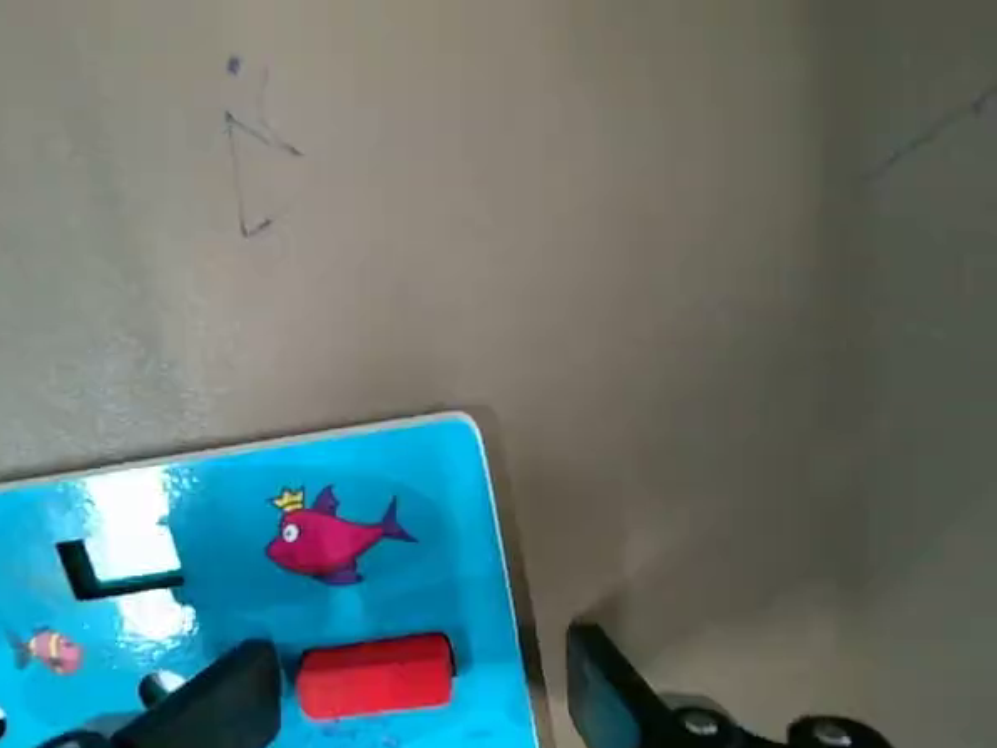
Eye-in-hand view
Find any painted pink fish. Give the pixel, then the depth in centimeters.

(327, 532), 13.7 cm

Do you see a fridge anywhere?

no

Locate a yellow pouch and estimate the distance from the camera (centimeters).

can't see any yellow pouch

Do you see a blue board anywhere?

yes

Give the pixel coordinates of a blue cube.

not visible

